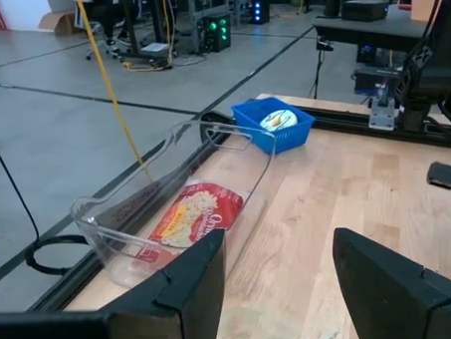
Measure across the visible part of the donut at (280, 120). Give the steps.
Physical size ~ 7.0 cm
Edges: (260, 124), (294, 115)
Size in pixels = sqrt((294 - 260)**2 + (124 - 115)**2) = 35 px
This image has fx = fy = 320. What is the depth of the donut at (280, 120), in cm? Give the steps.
Depth = focal length * physical size / size in pixels = 320 * 7.0 / 35 = 64.0 cm
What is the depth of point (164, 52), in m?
4.132
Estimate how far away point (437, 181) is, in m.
0.376
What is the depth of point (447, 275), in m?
0.380
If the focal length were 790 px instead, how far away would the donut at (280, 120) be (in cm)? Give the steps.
Depth = focal length * physical size / size in pixels = 790 * 7.0 / 35 = 158.0 cm
